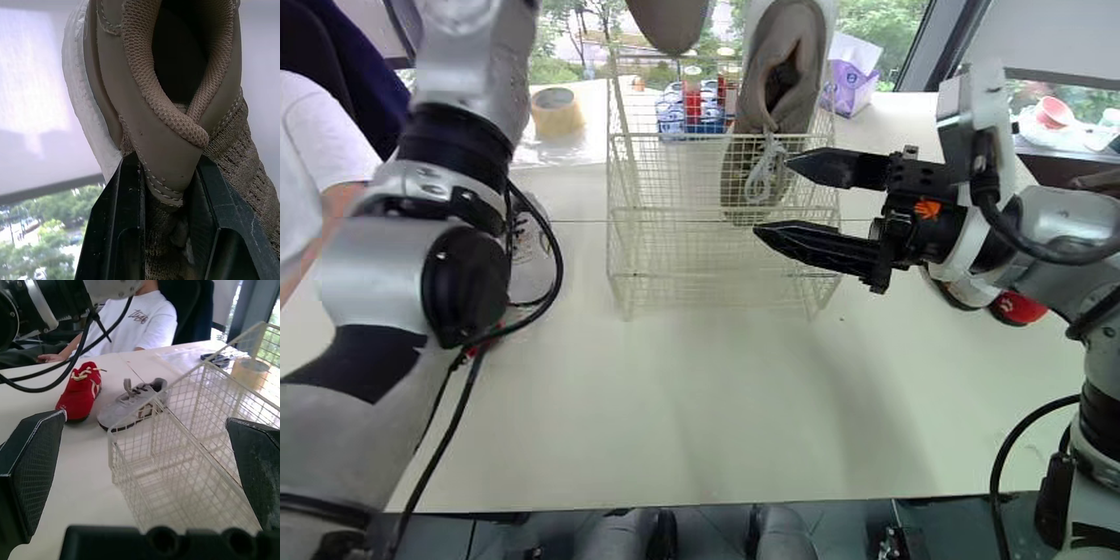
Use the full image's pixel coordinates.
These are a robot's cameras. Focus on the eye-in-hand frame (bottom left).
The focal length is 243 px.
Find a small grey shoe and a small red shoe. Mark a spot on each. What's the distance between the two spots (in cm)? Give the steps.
Small grey shoe: pixel (131, 403), depth: about 44.4 cm
Small red shoe: pixel (81, 391), depth: about 48.6 cm
Difference across the image: about 10.3 cm
Depth difference = 48.6 - 44.4 = 4.2 cm
Total distance = sqrt(difference across the image^2 + depth difference^2) = sqrt(10.3^2 + 4.2^2) = 11.1 cm
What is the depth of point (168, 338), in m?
0.888
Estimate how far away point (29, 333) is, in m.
0.249
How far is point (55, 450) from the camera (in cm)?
9.1
